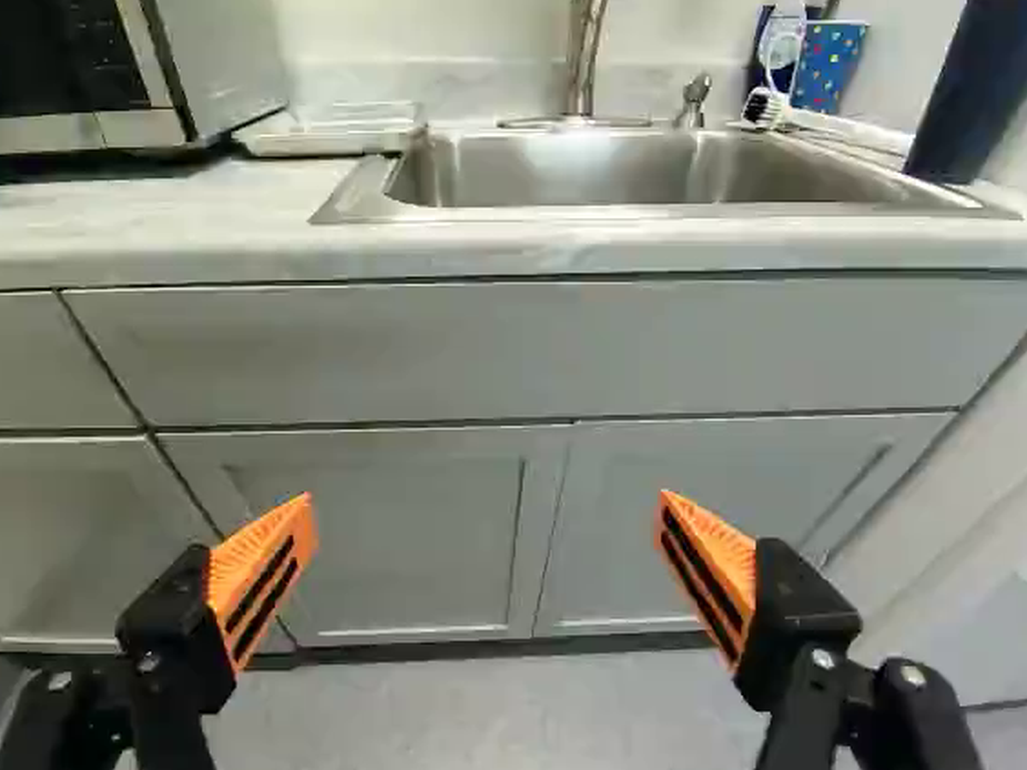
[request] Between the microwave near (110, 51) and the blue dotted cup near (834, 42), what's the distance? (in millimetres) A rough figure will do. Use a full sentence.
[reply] A straight line from the microwave near (110, 51) to the blue dotted cup near (834, 42) would be 909mm long.
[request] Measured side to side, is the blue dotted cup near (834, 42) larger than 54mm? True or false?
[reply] True.
